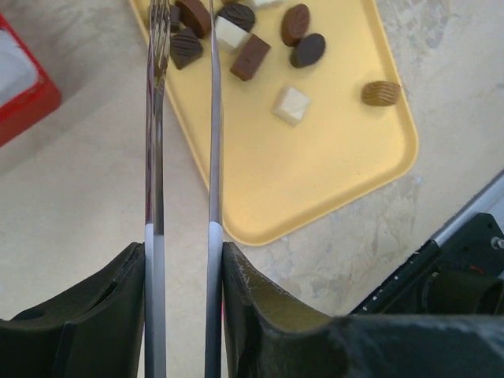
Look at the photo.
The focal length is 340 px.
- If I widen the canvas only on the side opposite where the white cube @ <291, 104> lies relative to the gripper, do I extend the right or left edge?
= left
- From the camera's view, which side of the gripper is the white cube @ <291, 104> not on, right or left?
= left
